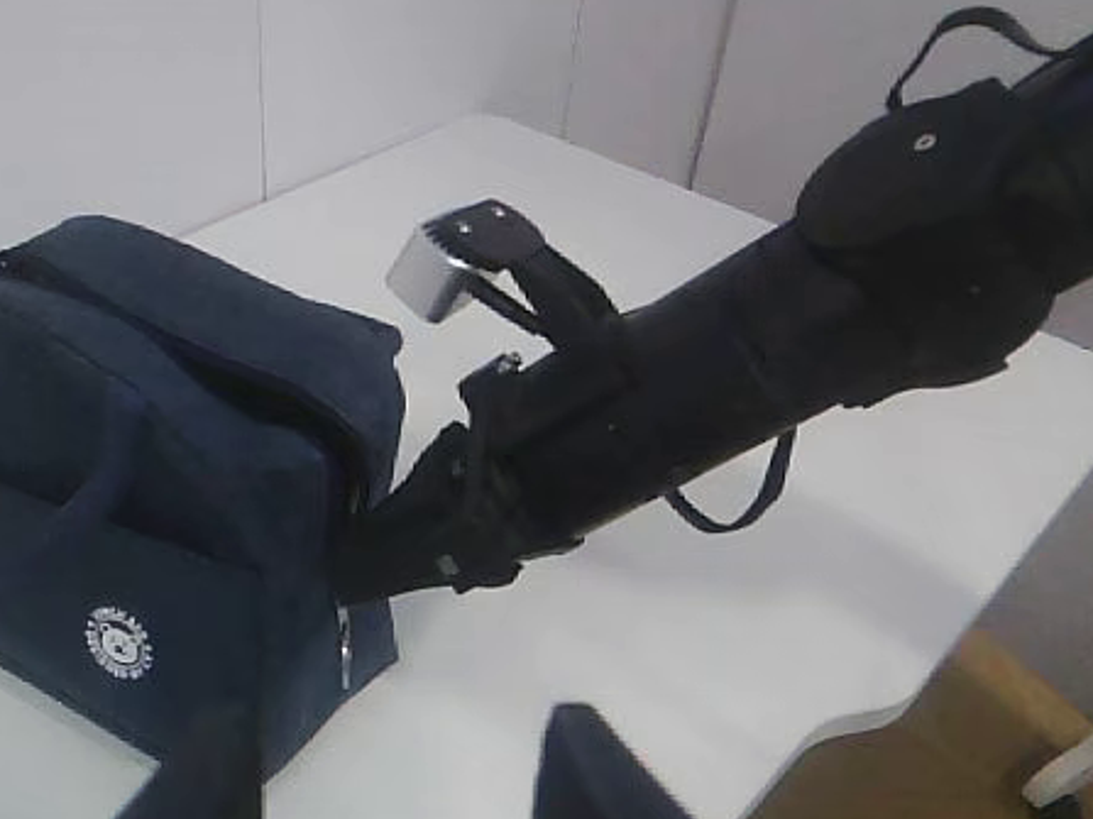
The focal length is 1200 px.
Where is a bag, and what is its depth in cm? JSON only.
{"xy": [125, 446], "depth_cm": 43.0}
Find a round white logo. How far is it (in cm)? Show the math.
Position in the image: (116, 636)
Endpoints: (91, 615), (146, 671)
Apparent size = √((146 − 91)² + (671 − 615)²) = 78 px
True size ≈ 3.2 cm
Depth = focal length × true size / apparent size = 1200 × 3.2 / 78 = 49.2 cm
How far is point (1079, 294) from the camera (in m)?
1.282
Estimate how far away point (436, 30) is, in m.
0.992
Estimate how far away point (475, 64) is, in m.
1.052
